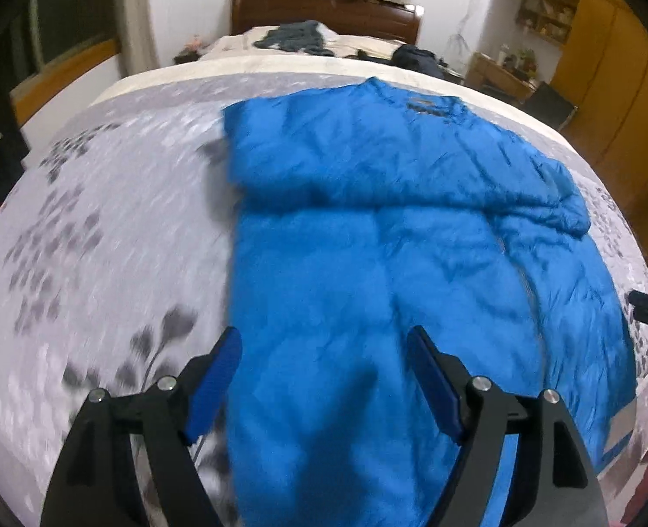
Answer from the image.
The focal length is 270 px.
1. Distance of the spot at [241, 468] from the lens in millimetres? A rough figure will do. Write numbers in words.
One hundred two millimetres
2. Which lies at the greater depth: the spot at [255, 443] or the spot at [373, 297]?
The spot at [373, 297]
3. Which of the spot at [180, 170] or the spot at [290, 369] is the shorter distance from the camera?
The spot at [290, 369]
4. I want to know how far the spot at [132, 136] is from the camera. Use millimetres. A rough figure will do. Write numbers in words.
Two hundred sixty-nine millimetres
